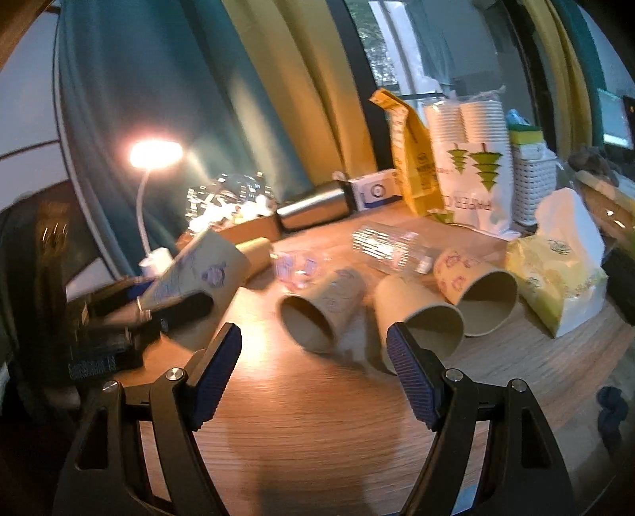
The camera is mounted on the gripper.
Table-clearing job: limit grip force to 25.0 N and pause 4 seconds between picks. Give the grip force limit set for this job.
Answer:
The grip force limit is 25.0 N.
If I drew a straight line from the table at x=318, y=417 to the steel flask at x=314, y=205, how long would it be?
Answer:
43.1 cm
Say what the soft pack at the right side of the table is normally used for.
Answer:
It holds and dispenses tissues for wiping hands, faces or small spills.
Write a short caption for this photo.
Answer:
A robot gripper faces a cluttered wooden table with paper cups lying on it, beside a curtained window.
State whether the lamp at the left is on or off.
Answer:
Switched on
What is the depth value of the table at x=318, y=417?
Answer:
17.6 cm
